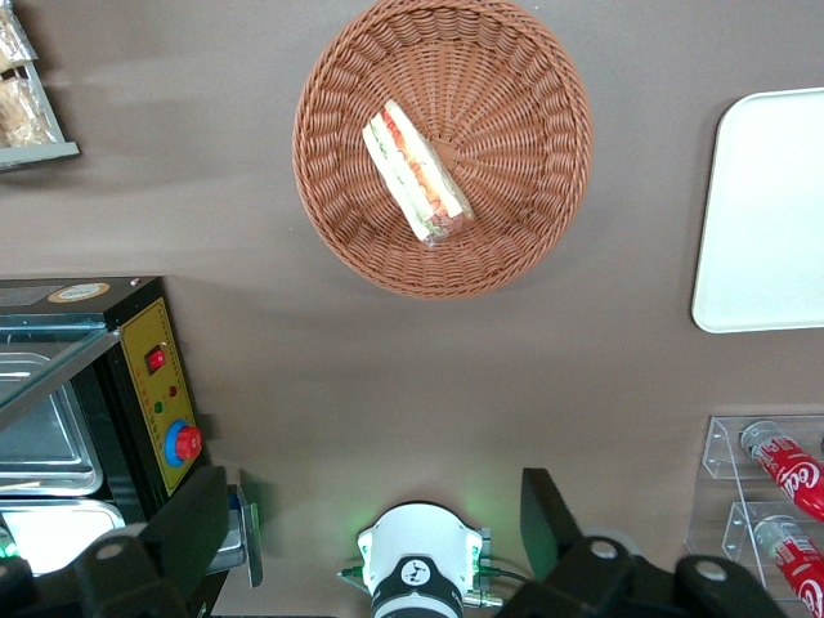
What depth would a depth sensor at the camera report for the basket at pixel <522, 245> in inches? Reply in plain English.
Answer: In this image, the depth of the basket at pixel <522, 245> is roughly 21.3 inches.
Give the pixel coordinates of a sandwich.
Answer: <415, 173>
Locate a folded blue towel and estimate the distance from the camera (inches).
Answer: I don't see the folded blue towel anywhere in the frame.
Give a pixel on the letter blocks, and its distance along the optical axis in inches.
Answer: I can't tell, because I don't see any letter blocks.
